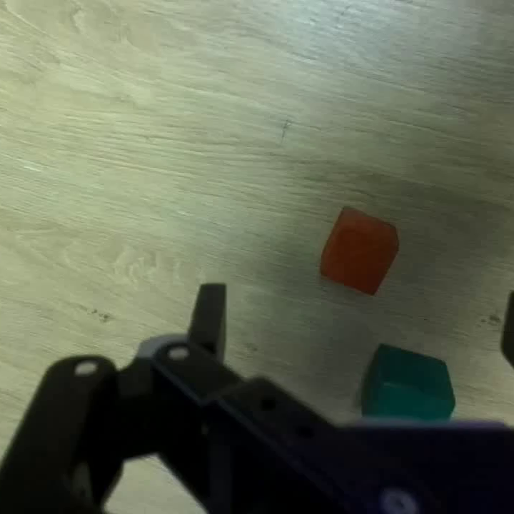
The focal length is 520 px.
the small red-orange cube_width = 4.3 cm
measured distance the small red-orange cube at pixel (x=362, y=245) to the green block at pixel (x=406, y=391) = 10.6 cm
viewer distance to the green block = 35.7 cm
